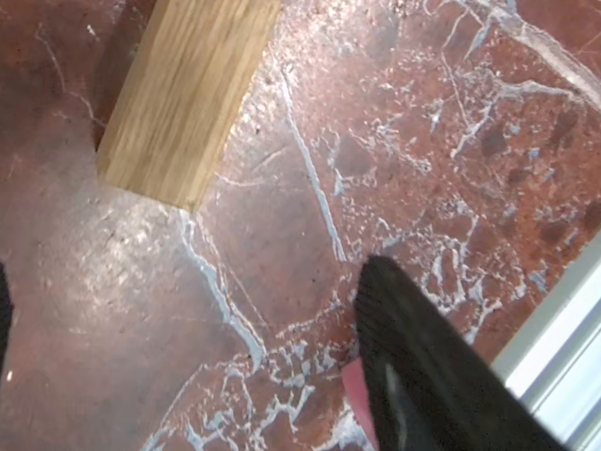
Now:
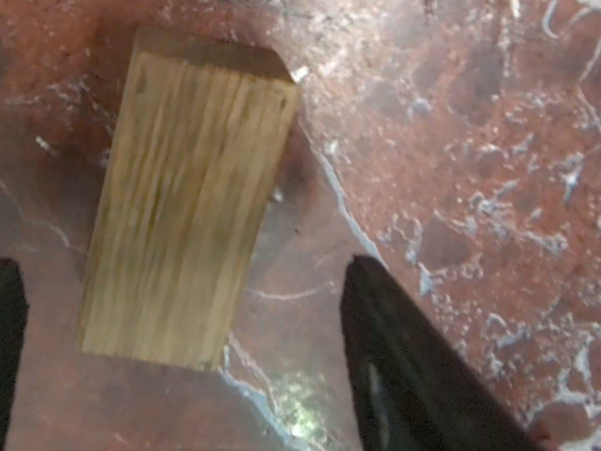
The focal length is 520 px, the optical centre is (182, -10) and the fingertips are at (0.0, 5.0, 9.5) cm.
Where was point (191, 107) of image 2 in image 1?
[214, 0]
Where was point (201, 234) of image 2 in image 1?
[204, 97]
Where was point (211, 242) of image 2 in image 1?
[210, 103]
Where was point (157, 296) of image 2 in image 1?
[166, 141]
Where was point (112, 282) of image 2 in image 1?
[137, 124]
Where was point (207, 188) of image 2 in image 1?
[213, 62]
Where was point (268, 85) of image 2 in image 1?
out of view
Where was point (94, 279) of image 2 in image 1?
[123, 123]
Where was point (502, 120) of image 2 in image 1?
[395, 67]
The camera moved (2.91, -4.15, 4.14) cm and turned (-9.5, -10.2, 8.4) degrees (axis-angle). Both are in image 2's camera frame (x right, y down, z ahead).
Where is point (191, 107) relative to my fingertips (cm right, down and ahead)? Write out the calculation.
In image 1: (214, 0)
Lens distortion: small
Without the rotation = (214, 0) rotated by (9.5, 10.2, -8.4) degrees = (304, -100)
Disparity in y = -100 - 107 = -207 px
Pixels from centre = -100 - (-10) = -90 px
Depth = (focal length * move down - pixels from centre * move ahead) / disparity = (520 * (-4.15) - (-90) * 4.14) / (-207) = (-2158 - (-372.6)) / (-207) = -1785.4 / (-207) = 8.6 cm
Right of the camera: about 0.2 cm
Down from the camera: about 1.8 cm
From the fingertips = (right, down, depth) - fingertips = (0.2, 1.8, 8.6) - (0.0, 5.0, 9.5) = (0.2, -3.2, -0.9) cm
If I closed now, would that point be between the fingertips? no
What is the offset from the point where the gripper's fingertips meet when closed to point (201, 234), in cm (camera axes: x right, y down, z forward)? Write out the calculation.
In image 1: (204, 97)
Lens distortion: small
Without the rotation = (204, 97) rotated by (9.5, 10.2, -8.4) degrees = (306, 0)
Disparity in y = 0 - 234 = -234 px
Pixels from centre = 0 - (-10) = 10 px
Depth = (focal length * move down - pixels from centre * move ahead) / disparity = (520 * (-4.15) - 10 * 4.14) / (-234) = (-2158 - 41.4) / (-234) = -2199.4 / (-234) = 9.4 cm
Right of the camera: about 0.4 cm
Down from the camera: about 4.1 cm
From the fingertips = (right, down, depth) - fingertips = (0.4, 4.1, 9.4) - (0.0, 5.0, 9.5) = (0.4, -0.9, -0.1) cm
If I closed now, would that point be between the fingertips? yes
